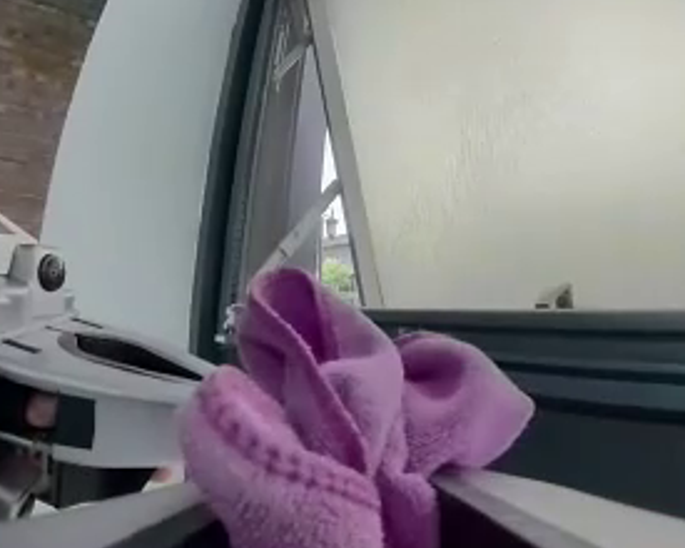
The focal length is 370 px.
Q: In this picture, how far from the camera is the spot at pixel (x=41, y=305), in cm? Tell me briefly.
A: The spot at pixel (x=41, y=305) lies at roughly 14.5 centimetres from the camera.
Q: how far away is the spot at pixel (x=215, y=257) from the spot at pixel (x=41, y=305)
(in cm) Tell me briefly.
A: The spot at pixel (x=41, y=305) and the spot at pixel (x=215, y=257) are 48.2 centimetres apart.
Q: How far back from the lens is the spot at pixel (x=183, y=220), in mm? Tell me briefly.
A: The depth of the spot at pixel (x=183, y=220) is 617 millimetres.
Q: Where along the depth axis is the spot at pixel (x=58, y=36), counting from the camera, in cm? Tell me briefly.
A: The depth of the spot at pixel (x=58, y=36) is 132.8 centimetres.
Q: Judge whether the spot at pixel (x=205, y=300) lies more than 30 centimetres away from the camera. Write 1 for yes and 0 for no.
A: 1
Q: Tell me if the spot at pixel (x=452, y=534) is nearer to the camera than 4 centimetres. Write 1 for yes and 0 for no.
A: 0
